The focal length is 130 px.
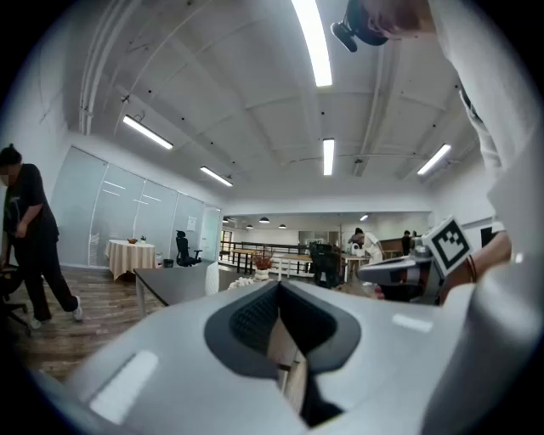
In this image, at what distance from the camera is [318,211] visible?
3988mm

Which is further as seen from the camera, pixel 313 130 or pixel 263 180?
pixel 263 180

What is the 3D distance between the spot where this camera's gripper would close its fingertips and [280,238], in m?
5.318

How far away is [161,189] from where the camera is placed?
289.9 centimetres

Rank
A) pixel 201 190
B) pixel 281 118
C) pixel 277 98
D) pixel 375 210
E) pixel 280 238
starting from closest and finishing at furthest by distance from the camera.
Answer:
pixel 277 98 < pixel 281 118 < pixel 375 210 < pixel 201 190 < pixel 280 238

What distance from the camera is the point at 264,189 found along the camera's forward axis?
191.48 inches

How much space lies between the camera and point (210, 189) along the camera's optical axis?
15.298 ft

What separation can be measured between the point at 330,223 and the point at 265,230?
277.6 cm

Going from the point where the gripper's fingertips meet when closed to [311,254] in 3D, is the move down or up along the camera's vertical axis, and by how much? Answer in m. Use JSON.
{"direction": "down", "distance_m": 0.605}

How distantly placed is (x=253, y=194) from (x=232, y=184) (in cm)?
118.0

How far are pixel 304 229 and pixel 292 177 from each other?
7.104 ft

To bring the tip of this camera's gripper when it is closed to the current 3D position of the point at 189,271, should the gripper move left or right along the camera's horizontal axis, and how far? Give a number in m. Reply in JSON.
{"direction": "left", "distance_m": 0.785}

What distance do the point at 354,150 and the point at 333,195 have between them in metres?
1.514

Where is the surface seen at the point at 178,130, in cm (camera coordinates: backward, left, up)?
(-231.0, 231.6, 210.7)

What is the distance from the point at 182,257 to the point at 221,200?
3112mm

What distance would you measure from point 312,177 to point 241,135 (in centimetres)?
266.1

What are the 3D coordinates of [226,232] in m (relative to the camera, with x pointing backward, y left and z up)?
(-5.940, 2.329, -0.734)

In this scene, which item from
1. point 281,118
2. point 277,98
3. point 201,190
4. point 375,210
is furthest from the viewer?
point 201,190

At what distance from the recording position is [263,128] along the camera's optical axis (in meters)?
2.769

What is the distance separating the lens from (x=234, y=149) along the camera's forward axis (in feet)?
11.404

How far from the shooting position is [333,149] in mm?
2063

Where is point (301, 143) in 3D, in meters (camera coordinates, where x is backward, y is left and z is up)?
(-3.177, -0.726, 2.031)

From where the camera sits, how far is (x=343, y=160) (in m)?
3.347

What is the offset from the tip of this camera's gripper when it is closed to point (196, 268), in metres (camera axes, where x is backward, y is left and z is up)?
(-1.018, 0.796, -0.471)

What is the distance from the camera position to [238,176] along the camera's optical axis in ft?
15.503

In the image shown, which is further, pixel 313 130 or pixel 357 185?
pixel 357 185

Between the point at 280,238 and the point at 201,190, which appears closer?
the point at 201,190
